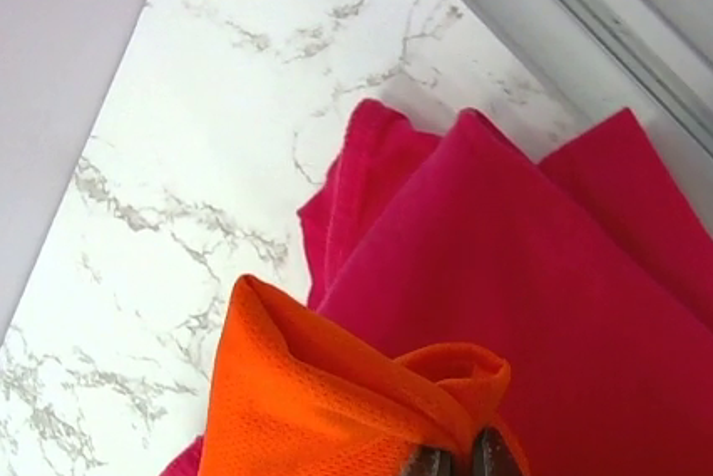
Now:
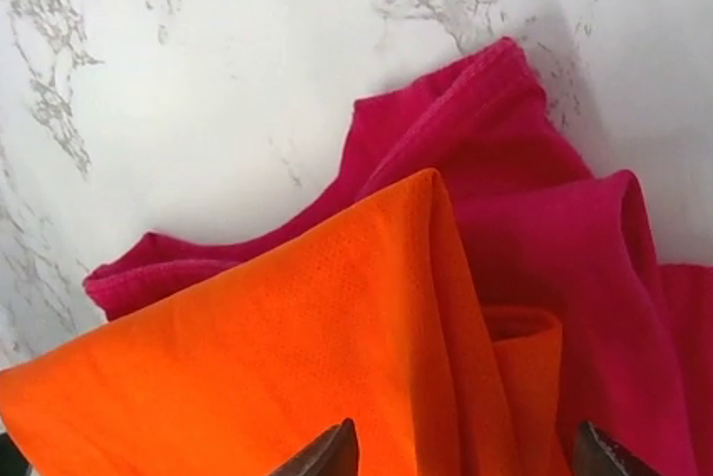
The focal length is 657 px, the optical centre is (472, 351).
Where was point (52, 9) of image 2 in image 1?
[68, 433]
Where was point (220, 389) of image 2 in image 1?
out of view
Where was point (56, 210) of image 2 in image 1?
out of view
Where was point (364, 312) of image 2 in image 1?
out of view
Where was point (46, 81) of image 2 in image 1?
out of view
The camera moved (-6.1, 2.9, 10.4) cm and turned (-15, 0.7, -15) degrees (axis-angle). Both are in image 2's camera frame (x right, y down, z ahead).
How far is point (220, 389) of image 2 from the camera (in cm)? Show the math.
Same point in image 1: out of view, so can't triangulate
Depth by eye: about 19.6 cm
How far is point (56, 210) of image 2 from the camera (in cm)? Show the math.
Same point in image 1: out of view, so can't triangulate
Depth by eye: about 31.9 cm
